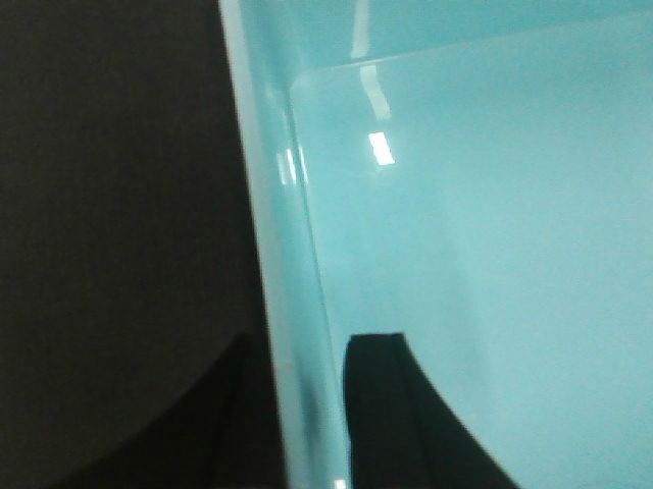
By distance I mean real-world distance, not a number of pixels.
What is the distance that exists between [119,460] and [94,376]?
145 mm

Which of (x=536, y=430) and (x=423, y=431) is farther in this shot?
(x=536, y=430)

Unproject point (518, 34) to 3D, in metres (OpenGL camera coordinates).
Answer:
(0.084, 0.077, -0.209)

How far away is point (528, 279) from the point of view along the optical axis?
19.3 centimetres

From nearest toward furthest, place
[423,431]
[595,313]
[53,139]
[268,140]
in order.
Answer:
[423,431], [268,140], [595,313], [53,139]

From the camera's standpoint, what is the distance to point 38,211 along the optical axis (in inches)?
8.29

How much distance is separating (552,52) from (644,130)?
1.85 inches

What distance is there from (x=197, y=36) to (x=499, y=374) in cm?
18.5

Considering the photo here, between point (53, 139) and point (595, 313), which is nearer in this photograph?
point (595, 313)

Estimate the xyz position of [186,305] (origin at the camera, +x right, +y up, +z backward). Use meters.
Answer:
(-0.050, -0.033, -0.202)

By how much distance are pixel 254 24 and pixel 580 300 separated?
0.153 metres

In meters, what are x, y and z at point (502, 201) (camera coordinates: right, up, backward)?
(0.073, 0.008, -0.197)

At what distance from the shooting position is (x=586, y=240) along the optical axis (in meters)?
0.195

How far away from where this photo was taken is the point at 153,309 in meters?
0.202

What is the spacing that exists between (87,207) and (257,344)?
0.090 metres

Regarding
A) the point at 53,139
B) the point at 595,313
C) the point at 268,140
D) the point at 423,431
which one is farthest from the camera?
the point at 53,139

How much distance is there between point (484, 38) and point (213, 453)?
0.638 ft

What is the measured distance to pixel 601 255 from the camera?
7.66 inches

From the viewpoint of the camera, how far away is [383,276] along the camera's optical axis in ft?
0.644

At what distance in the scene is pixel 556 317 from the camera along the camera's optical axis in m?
0.191

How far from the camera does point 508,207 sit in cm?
19.7

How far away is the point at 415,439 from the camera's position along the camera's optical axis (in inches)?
2.87
